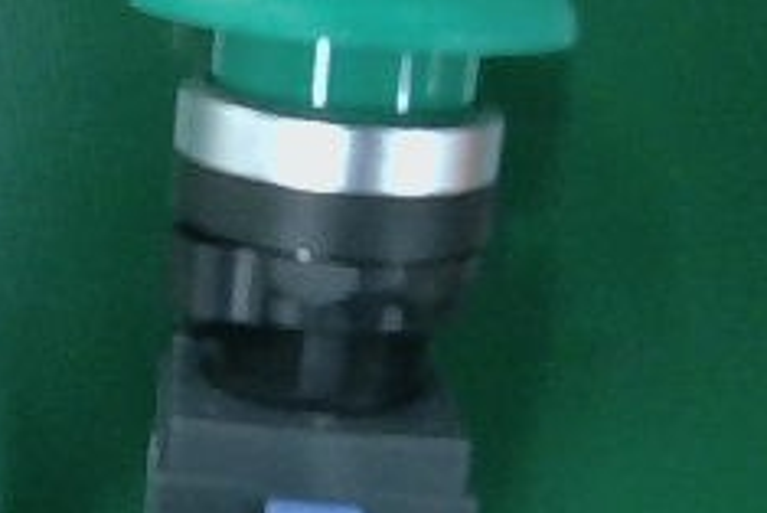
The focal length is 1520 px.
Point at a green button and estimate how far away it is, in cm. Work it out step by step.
Location: (328, 27)
Endpoints: (145, 10), (555, 49)
Size in the image = √((555 − 145)² + (49 − 10)²) = 412 px
Physical size ≈ 3.7 cm
Distance = focal length × physical size ÷ size in the image = 1520 × 3.7 ÷ 412 = 13.7 cm
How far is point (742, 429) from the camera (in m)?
0.165
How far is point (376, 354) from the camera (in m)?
0.134
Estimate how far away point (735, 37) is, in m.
0.153
